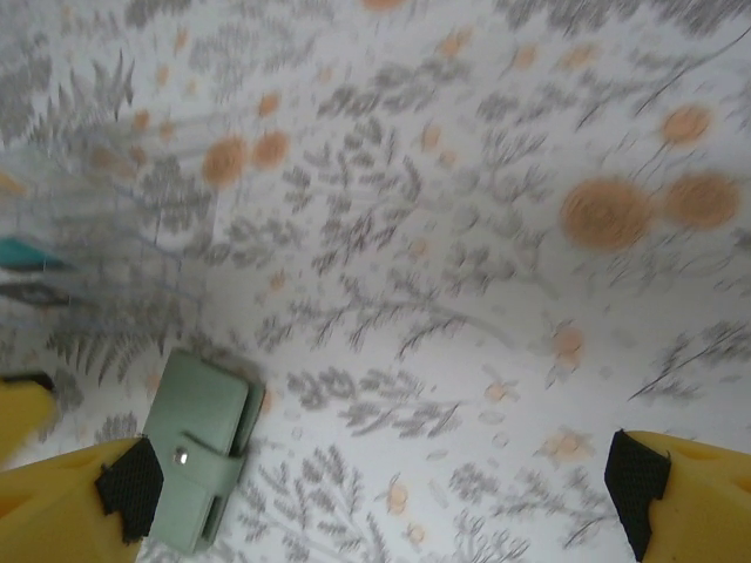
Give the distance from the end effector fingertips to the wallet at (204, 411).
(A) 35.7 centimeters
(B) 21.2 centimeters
B
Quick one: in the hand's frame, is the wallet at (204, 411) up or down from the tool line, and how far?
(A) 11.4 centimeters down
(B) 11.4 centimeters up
A
